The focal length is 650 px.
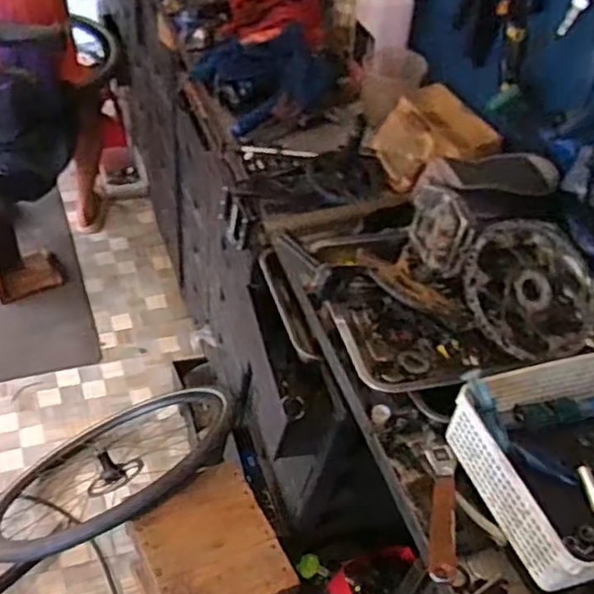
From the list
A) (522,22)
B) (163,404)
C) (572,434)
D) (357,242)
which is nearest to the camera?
(572,434)

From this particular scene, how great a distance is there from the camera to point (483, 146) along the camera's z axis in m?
1.228

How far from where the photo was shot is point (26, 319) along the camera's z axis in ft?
6.754

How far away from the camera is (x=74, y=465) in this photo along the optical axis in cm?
158.6

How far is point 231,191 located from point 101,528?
0.675 m

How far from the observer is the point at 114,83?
2605 millimetres

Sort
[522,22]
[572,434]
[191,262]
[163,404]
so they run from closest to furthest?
[572,434]
[522,22]
[163,404]
[191,262]

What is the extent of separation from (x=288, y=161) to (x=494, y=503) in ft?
2.389

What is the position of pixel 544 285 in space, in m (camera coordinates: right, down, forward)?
(0.317, -0.004, 0.919)

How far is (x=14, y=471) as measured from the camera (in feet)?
5.456

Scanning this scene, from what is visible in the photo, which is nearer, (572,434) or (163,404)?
(572,434)

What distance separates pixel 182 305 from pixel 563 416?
5.032ft

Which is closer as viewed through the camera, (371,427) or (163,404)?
(371,427)

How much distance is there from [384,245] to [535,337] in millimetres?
252

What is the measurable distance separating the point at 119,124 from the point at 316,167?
5.618 ft

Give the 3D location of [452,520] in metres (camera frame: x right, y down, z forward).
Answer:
(0.177, 0.259, 0.735)

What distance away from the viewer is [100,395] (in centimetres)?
189.4

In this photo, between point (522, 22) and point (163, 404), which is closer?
point (522, 22)

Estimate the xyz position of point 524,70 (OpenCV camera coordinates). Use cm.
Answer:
(32.2, -30.8, 109.6)

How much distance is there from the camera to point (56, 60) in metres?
1.882

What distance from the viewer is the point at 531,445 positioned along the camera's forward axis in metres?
0.806

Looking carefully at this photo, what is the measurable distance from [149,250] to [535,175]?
1.534 m

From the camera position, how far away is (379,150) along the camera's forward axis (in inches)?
51.08
